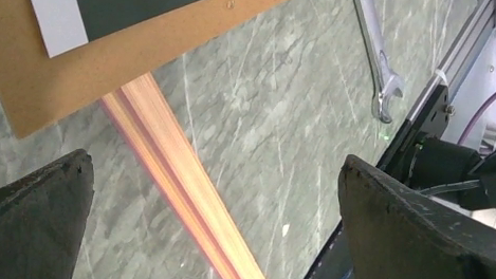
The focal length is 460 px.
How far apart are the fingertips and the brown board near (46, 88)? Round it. 0.07 meters.
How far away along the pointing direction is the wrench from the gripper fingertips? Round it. 0.20 meters.
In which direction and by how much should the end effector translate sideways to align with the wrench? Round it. 0.14 meters to the right.
